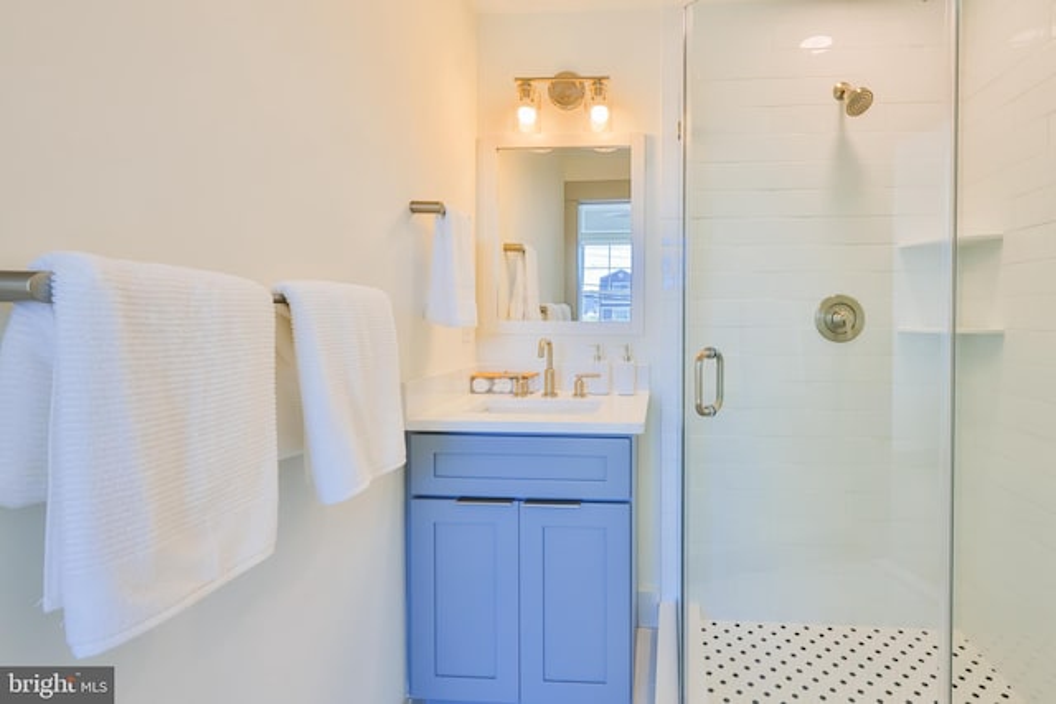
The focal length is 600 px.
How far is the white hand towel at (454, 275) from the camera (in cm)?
186.0
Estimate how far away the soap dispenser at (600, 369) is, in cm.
246.3
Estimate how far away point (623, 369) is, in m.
2.412
